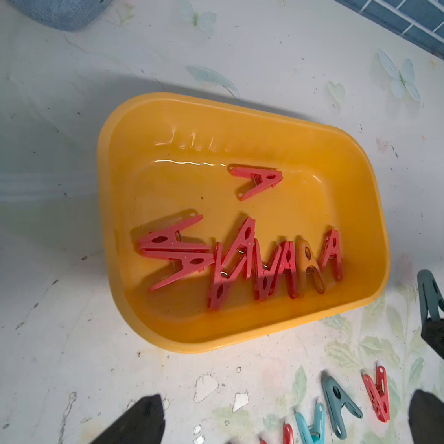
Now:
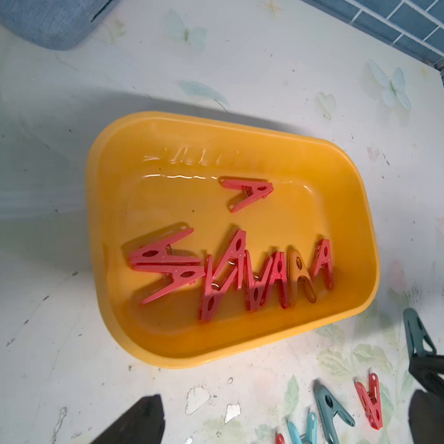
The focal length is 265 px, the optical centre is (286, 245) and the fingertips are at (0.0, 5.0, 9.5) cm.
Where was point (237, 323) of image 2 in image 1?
[246, 312]
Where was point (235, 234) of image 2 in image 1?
[244, 223]
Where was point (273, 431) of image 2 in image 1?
[280, 421]
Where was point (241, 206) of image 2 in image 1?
[250, 195]
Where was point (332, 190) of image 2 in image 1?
[341, 179]
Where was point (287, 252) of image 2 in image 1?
[296, 242]
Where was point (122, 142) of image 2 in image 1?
[133, 124]
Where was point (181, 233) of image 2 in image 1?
[190, 220]
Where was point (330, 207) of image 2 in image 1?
[339, 197]
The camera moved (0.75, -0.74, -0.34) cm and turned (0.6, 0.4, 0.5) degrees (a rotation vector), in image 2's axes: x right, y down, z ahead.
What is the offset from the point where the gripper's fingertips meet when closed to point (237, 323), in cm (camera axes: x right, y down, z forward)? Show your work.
Match in image 1: (246, 312)
Lens distortion: small
With the camera's turn undone = (246, 312) rotated by (-0.6, -0.4, -0.5) degrees = (245, 315)
Parallax in x = 245 − 237 = 8 px, too small to triangulate
Depth ≈ 24.4 cm
Right of the camera ≈ -4.5 cm
Down from the camera ≈ 6.7 cm
Offset = (right, down, depth) − fingertips = (-4.5, 6.7, 24.4) − (0.0, 5.0, 9.5) = (-4.5, 1.7, 14.9) cm
Between the fingers? no
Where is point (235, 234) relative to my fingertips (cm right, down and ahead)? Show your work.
Match in image 1: (244, 223)
Lens distortion: small
With the camera's turn undone = (244, 223) rotated by (-0.6, -0.4, -0.5) degrees = (242, 226)
Parallax in y = 226 − 234 = -8 px, too small to triangulate
Depth ≈ 25.9 cm
Right of the camera = (x − centre x) × depth / focal length = (235 − 286) × 25.9 / 265 = -5.0 cm
Down from the camera = (y − centre y) × depth / focal length = (234 − 245) × 25.9 / 265 = -1.1 cm
Offset = (right, down, depth) − fingertips = (-5.0, -1.1, 25.9) − (0.0, 5.0, 9.5) = (-5.0, -6.1, 16.4) cm
Between the fingers? no
